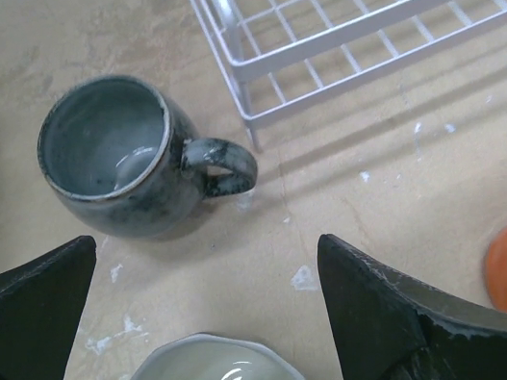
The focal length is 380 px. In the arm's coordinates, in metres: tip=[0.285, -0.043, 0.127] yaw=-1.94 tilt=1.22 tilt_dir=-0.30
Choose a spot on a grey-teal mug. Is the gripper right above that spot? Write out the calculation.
Grey-teal mug: pixel (123, 159)
Where the gripper would land: (243, 280)
Offset right in the picture ≈ -0.088 m
Offset up in the picture ≈ 0.089 m
Picture right, in the arm's axes = (cos(yaw), sin(yaw)) = (cos(-1.94), sin(-1.94)) = (-0.361, -0.933)
Picture up, in the arm's axes = (-sin(yaw), cos(yaw)) = (0.933, -0.361)
Move = offset right × picture right + offset up × picture up = -0.088 × (-0.361, -0.933) + 0.089 × (0.933, -0.361) = (0.115, 0.050) m
Goal = tip + move = (0.285, -0.043) + (0.115, 0.050) = (0.400, 0.007) m
Length of the move = √(0.115² + 0.050²) = 0.125 m
Lined up (within 0.02 m)? 0.125 ≥ 0.02, so no
